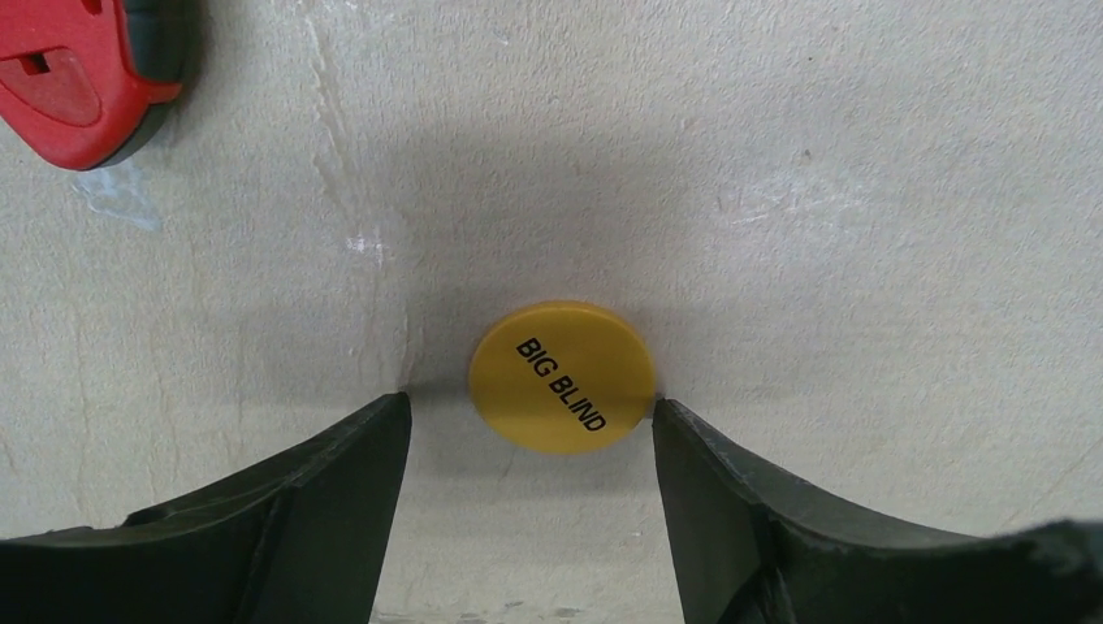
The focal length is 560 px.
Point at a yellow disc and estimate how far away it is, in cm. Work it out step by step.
Position in the image: (561, 377)
Opposite edges: (468, 377), (654, 377)
Apparent span = 654 - 468 = 186 px
True span ≈ 4.8 cm
Depth = focal length × true span / apparent span = 560 × 4.8 / 186 = 14.5 cm
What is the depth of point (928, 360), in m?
0.146
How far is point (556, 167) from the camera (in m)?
0.120
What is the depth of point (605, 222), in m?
0.127
